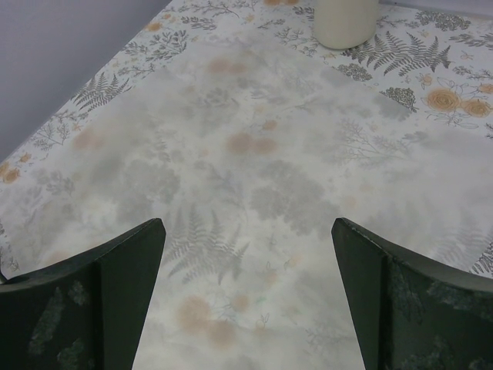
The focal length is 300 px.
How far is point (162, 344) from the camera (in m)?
0.332
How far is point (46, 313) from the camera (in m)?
0.065
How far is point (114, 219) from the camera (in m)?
0.426
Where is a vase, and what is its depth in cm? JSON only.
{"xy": [345, 19], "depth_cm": 44.3}
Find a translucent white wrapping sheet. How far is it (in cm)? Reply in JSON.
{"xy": [254, 154], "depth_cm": 42.9}
